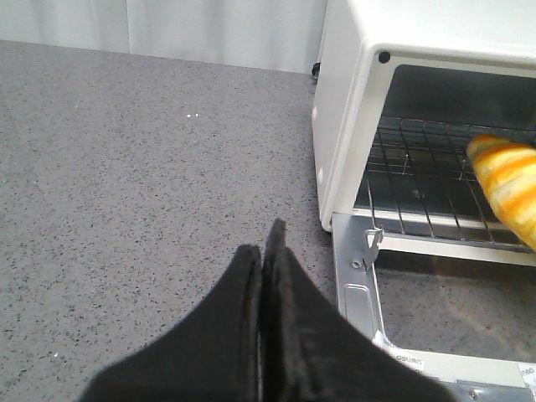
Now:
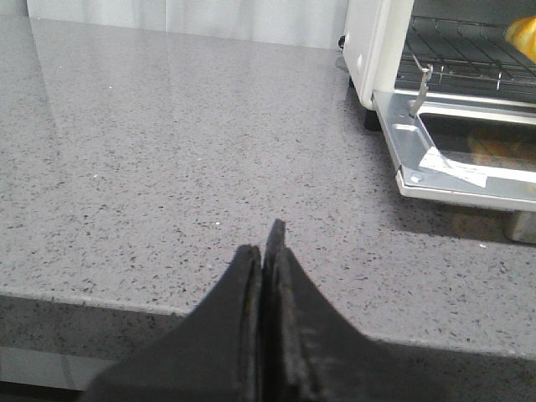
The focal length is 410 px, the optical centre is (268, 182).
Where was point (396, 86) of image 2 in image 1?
[356, 204]
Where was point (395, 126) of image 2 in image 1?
[347, 285]
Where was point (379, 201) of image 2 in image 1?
hidden
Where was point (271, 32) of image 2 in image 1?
[243, 53]
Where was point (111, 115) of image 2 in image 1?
[71, 234]
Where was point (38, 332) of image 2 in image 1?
out of view
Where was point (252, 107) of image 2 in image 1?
[216, 203]
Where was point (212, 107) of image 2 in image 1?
[175, 207]
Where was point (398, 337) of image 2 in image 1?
out of view
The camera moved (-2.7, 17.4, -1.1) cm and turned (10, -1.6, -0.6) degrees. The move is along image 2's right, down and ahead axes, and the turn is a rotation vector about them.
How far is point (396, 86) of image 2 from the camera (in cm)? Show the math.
In image 1: (356, 204)
Lens distortion: small
Corrected for the turn = (356, 204) rotated by (-10, 1.6, 0.6) degrees = (370, 279)
Disparity in y = 279 - 86 = 193 px
Pixels from centre = 279 - 182 = 97 px
Depth = (focal length · move down - pixels from centre · move ahead) / disparity = (410 · 17.4 - 97 · (-1.1)) / 193 = (7134 - (-106.7)) / 193 = 7240.7 / 193 = 37.5 cm
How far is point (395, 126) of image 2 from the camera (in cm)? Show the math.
In image 1: (347, 285)
Lens distortion: small
Corrected for the turn = (347, 285) rotated by (-10, 1.6, 0.6) degrees = (363, 367)
Disparity in y = 367 - 126 = 241 px
Pixels from centre = 367 - 182 = 185 px
Depth = (focal length · move down - pixels from centre · move ahead) / disparity = (410 · 17.4 - 185 · (-1.1)) / 241 = (7134 - (-203.5)) / 241 = 7337.5 / 241 = 30.4 cm
